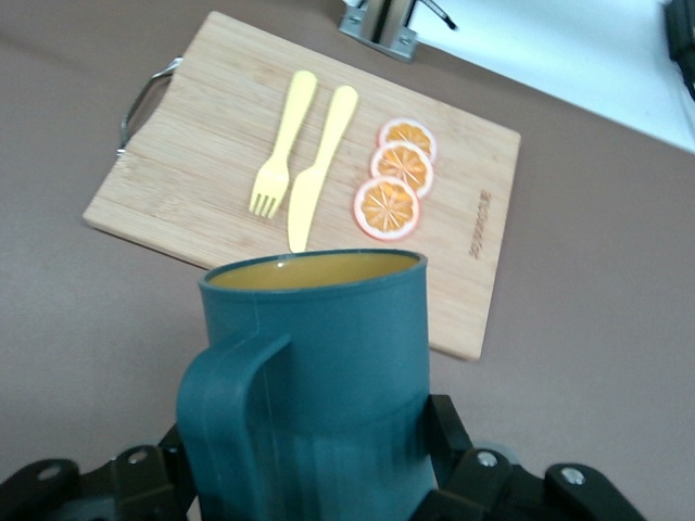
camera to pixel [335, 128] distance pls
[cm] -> Its depth is about 37.8 cm.
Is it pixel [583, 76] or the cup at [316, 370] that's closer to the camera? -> The cup at [316, 370] is the nearer one.
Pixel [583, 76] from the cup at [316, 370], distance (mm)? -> My estimate is 562 mm.
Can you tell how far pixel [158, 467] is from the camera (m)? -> 0.105 m from the camera.
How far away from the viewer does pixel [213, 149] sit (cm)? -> Roughly 35.4 cm from the viewpoint.
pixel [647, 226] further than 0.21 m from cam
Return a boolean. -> true
